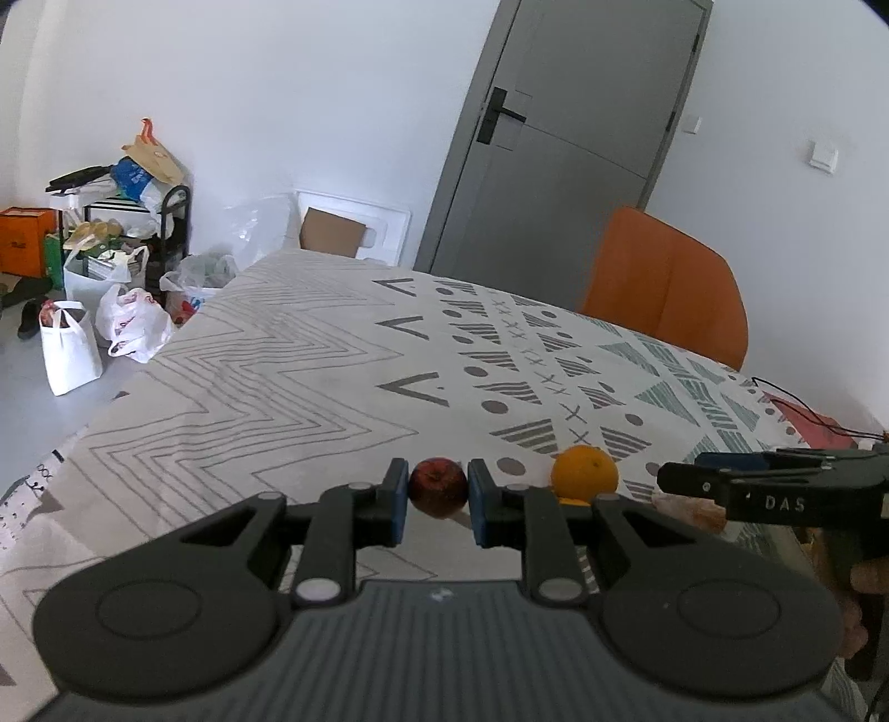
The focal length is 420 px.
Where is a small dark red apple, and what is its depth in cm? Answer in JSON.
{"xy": [438, 486], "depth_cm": 12.9}
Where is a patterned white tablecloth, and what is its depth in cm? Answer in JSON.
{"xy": [288, 377], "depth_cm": 24.3}
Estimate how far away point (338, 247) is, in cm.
155.1
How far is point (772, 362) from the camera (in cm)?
90.7
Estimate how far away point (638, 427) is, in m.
0.31
